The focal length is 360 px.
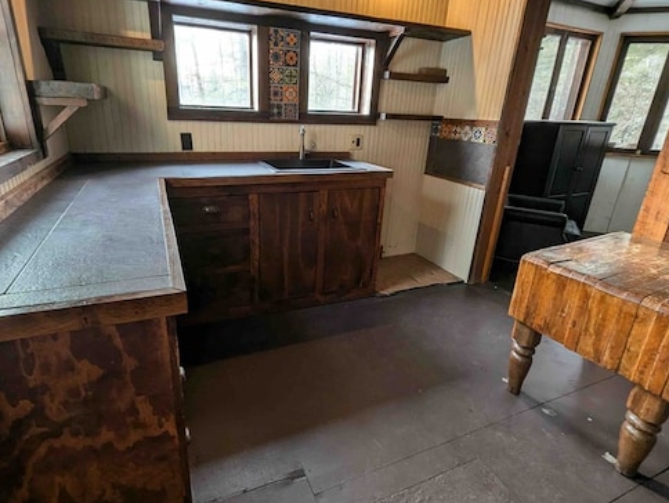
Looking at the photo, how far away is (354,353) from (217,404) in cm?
81

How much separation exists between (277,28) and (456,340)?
2.46 meters

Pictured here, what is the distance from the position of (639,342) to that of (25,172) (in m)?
2.47

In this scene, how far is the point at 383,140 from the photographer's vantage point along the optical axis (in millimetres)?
3162

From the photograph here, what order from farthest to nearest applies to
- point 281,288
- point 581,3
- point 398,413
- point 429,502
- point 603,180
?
1. point 603,180
2. point 581,3
3. point 281,288
4. point 398,413
5. point 429,502

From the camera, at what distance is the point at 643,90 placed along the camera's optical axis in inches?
163

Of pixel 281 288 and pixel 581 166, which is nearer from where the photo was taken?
pixel 281 288

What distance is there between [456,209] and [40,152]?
2884 mm

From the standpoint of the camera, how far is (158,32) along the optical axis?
2040 mm

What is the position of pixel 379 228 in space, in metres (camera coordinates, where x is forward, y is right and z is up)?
(2.62, 0.32, 0.17)

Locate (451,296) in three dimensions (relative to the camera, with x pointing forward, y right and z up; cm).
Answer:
(292, 91, -34)

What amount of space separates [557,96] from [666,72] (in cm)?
113

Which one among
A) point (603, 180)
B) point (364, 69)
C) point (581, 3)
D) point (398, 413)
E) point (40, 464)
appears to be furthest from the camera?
point (603, 180)

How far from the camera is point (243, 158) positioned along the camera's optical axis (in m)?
2.63

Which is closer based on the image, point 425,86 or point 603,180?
point 425,86

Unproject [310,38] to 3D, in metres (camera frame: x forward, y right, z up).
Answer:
(2.62, -0.19, 1.62)

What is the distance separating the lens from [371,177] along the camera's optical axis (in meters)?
2.45

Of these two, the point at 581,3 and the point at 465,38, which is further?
the point at 581,3

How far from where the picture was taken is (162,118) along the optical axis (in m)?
2.31

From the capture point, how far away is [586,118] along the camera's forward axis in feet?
14.1

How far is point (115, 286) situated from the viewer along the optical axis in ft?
2.54

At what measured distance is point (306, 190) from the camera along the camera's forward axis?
2.27 m

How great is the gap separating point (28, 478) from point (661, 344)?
1858mm
